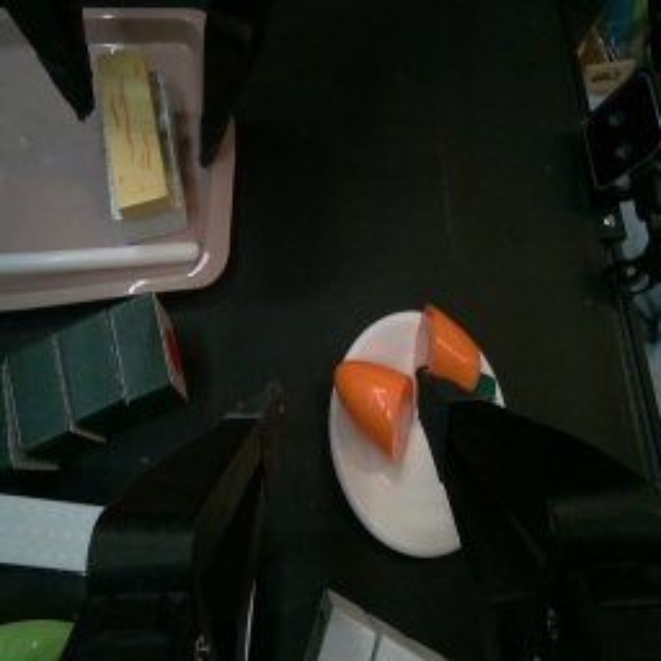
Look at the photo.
Tell me how far into the scene point (143, 582) sits, measured from the camera. In m, please. Round it.
Somewhere near 0.07 m.
How far from the camera would you say point (639, 502) is, in m? Round it.
Roughly 0.07 m from the viewpoint.
Tell me the distance between point (176, 600) and point (639, 502). In m, please. Round it.
That's roughly 0.08 m.
Estimate depth: point (176, 600). In m, please. Round it.
It's roughly 0.07 m from the lens.
Point (644, 546) is how far from the camera, in m? Round it.
Somewhere near 0.07 m.
Checking: how far is point (169, 592) from my camera right now, in m? Round it.
Estimated at 0.07 m.
Compute the depth of point (610, 571) in camera coordinates. In m, please. Round it.
Maybe 0.07 m.
